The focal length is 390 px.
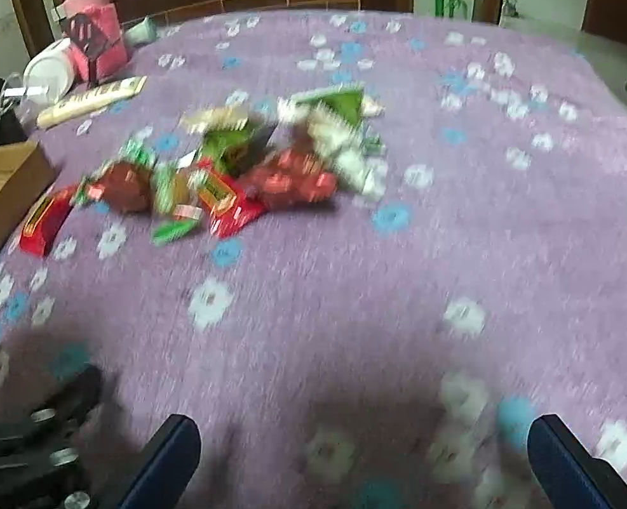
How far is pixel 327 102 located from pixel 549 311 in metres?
0.183

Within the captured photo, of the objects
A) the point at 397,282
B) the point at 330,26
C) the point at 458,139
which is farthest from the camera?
the point at 330,26

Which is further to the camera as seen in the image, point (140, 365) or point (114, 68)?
point (114, 68)

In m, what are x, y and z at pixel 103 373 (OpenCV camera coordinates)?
(-0.102, 0.053, 0.162)

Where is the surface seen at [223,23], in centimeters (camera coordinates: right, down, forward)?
(-14.0, -34.1, 49.3)

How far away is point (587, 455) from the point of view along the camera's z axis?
68 millimetres

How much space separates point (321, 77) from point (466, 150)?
171mm

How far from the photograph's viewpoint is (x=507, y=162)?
0.234 metres

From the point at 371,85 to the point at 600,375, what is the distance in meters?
0.292

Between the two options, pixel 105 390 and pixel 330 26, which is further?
pixel 330 26

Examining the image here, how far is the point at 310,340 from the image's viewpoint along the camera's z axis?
0.163 metres

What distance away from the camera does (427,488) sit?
4.51 inches

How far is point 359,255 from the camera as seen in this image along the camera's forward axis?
0.629ft

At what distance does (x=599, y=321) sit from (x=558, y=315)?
0.022 m

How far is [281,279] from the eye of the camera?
0.187m

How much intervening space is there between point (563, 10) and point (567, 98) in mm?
4286

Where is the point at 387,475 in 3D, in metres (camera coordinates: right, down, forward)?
(0.025, 0.078, 0.120)

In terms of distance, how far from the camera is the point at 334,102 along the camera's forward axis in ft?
0.797

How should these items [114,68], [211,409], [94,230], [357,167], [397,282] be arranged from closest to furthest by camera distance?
[211,409] < [397,282] < [357,167] < [94,230] < [114,68]

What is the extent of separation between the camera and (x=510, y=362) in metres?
0.142

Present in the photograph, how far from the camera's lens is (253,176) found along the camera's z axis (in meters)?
0.203

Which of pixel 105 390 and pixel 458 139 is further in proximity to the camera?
pixel 458 139

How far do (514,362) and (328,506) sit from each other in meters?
0.095
